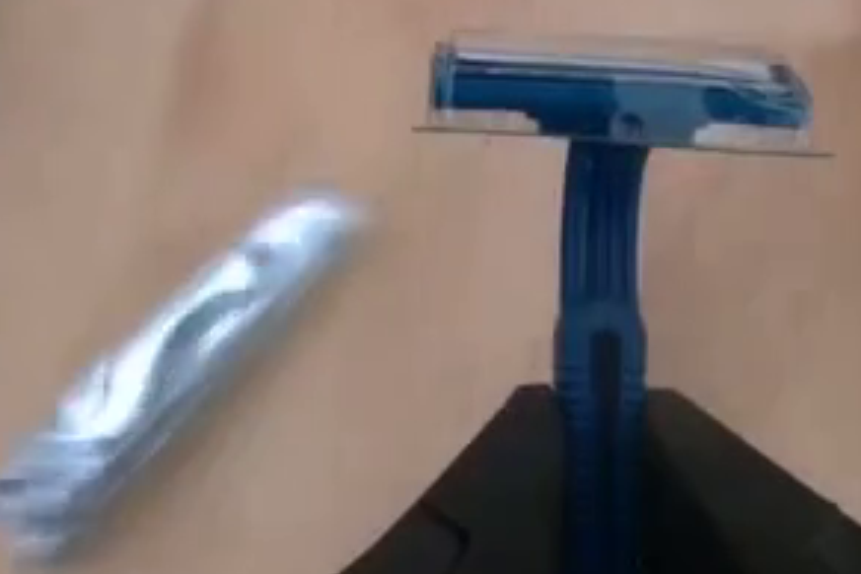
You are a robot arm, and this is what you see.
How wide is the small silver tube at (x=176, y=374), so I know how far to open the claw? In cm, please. 1.7 cm
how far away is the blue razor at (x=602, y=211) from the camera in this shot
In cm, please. 10.1 cm
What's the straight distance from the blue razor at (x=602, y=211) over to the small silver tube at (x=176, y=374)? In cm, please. 9.5 cm
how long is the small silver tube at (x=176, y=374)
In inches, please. 3.1 in
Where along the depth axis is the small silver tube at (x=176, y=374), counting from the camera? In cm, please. 16.3 cm
